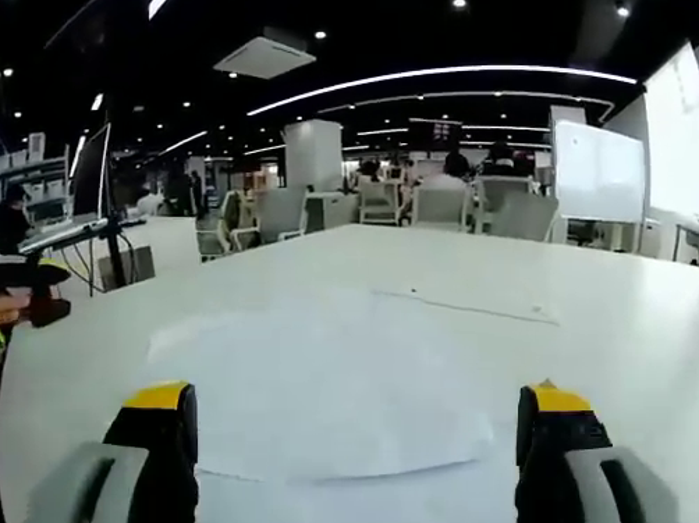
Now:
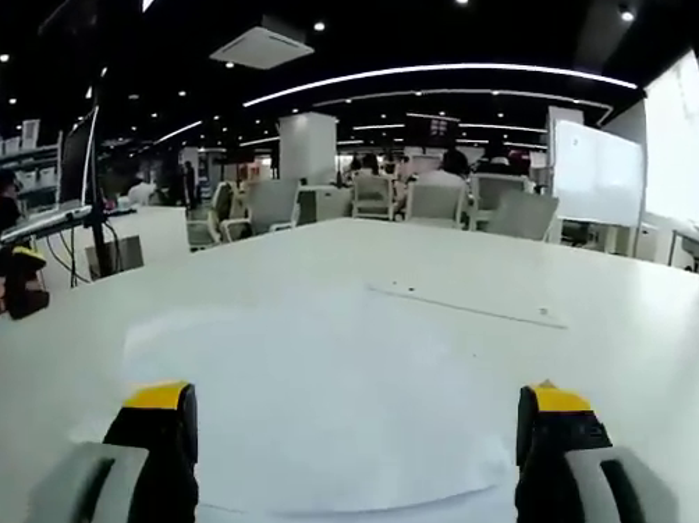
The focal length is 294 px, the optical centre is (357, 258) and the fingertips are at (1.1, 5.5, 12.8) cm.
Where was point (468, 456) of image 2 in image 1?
[460, 437]
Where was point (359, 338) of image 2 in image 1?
[365, 336]
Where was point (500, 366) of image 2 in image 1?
[500, 365]
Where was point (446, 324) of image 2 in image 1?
[445, 322]
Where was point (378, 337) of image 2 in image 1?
[382, 335]
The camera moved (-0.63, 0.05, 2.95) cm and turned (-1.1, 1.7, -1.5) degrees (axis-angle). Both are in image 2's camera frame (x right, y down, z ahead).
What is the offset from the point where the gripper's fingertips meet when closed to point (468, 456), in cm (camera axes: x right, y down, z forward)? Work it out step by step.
Same point in image 1: (460, 437)
Lens distortion: too large to triangulate
Depth by eye ≈ 14.9 cm
Right of the camera ≈ 7.3 cm
Down from the camera ≈ 12.9 cm
Offset = (right, down, depth) − fingertips = (7.3, 12.9, 14.9) − (1.1, 5.5, 12.8) = (6.2, 7.4, 2.1) cm
If I closed now, would that point be between the fingertips? no
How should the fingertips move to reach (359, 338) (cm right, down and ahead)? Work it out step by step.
Same point in image 1: (365, 336)
Lens distortion: small
With the camera's turn undone = (365, 336) rotated by (1.1, -1.7, 1.5) degrees = (354, 330)
Parallax in y = 330 − 338 = -8 px, too small to triangulate
Depth by eye ≈ 30.3 cm
Right of the camera ≈ 0.3 cm
Down from the camera ≈ 8.5 cm
Offset = (right, down, depth) − fingertips = (0.3, 8.5, 30.3) − (1.1, 5.5, 12.8) = (-0.8, 3.0, 17.5) cm
If I closed now, would that point be between the fingertips? no
